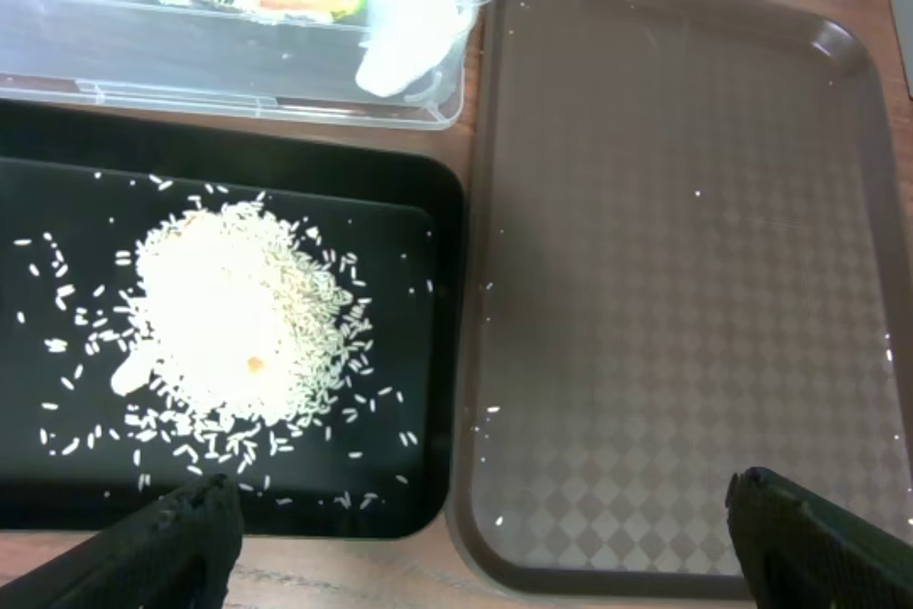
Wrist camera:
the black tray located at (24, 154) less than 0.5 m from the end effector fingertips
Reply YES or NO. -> YES.
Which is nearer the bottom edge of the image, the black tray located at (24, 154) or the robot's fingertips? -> The robot's fingertips.
